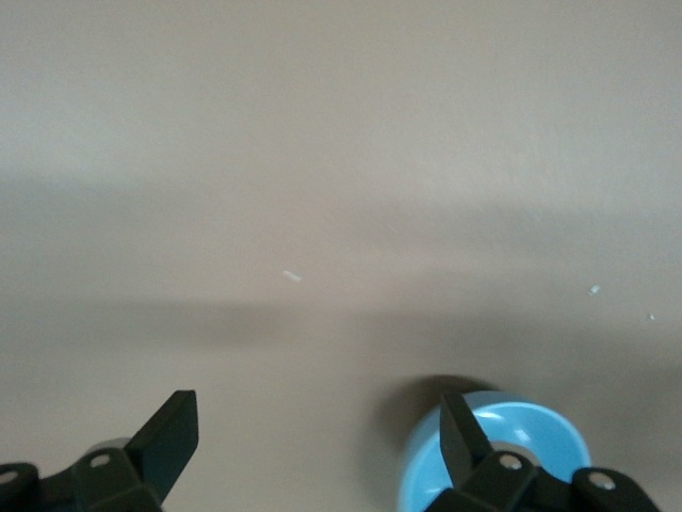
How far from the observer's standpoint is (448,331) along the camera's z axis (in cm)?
30.7

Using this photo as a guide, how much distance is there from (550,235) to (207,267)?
0.246 m

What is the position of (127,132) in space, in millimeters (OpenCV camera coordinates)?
(-136, -80, 256)

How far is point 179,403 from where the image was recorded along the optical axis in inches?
5.42

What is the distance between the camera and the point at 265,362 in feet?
0.964

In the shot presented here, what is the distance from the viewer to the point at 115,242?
26.7cm

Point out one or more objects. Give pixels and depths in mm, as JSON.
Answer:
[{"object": "blue bowl", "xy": [521, 442], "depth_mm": 301}]

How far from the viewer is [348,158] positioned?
27.6 centimetres

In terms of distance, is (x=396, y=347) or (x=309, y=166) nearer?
(x=309, y=166)

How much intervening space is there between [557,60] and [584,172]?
80mm

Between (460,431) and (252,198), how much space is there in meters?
0.201

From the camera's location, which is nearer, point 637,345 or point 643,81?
point 643,81

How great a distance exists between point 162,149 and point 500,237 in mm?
237

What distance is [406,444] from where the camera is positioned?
319 mm

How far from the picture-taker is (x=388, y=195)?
0.283m

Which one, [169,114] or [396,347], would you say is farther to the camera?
[396,347]

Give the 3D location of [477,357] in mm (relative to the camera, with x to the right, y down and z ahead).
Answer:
(102, 74, 314)

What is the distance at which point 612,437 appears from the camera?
0.342 m
